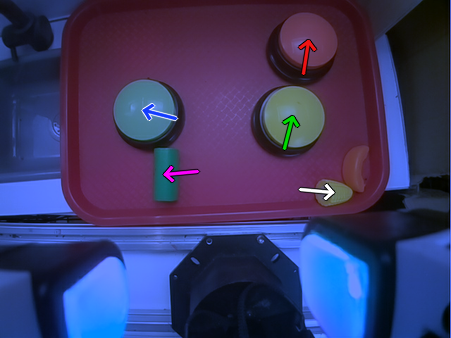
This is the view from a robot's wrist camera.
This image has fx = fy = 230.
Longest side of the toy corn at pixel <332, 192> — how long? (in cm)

4.7 cm

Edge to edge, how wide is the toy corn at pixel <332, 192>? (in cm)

3.0 cm

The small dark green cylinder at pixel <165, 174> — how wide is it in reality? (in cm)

2.8 cm

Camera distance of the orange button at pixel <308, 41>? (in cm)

27.1 cm

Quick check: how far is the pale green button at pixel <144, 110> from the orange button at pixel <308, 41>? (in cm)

21.1 cm

